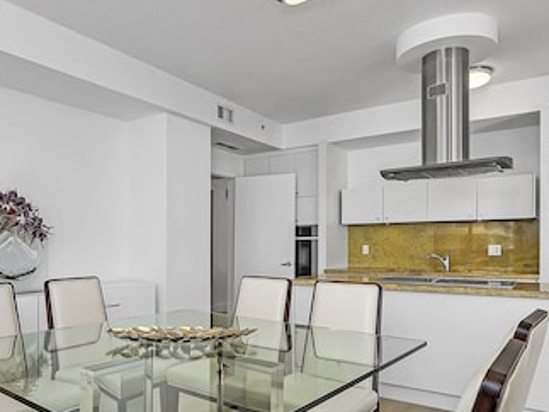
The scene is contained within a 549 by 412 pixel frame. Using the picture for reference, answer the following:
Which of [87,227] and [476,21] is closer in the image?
[476,21]

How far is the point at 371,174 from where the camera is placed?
5.93 meters

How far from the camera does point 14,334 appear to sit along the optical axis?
2265 mm

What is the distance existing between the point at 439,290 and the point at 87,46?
3.01 m

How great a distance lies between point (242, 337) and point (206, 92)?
285cm

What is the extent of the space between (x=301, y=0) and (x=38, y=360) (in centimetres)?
224

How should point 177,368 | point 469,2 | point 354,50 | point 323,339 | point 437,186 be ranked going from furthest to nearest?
point 437,186
point 354,50
point 469,2
point 323,339
point 177,368

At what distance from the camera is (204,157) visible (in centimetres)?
455

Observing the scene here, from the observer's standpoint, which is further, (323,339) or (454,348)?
(454,348)

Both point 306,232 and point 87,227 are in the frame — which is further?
point 306,232

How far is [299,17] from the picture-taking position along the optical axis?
3.15 m

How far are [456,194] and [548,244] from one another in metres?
0.96

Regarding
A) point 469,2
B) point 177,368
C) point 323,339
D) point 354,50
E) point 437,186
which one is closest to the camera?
point 177,368

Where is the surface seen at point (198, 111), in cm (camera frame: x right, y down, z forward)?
(-74, -88, 439)

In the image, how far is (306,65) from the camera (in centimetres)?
399

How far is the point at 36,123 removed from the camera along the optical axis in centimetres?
366

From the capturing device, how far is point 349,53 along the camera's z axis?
148 inches

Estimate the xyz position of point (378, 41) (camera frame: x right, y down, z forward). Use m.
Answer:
(0.73, -1.19, 3.57)

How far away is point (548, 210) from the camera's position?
4.49 meters

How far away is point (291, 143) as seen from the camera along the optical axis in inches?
229

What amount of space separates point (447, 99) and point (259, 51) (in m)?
1.40

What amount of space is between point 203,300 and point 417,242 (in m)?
2.58

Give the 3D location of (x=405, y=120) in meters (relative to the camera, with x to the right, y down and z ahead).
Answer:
(1.31, -0.88, 5.08)
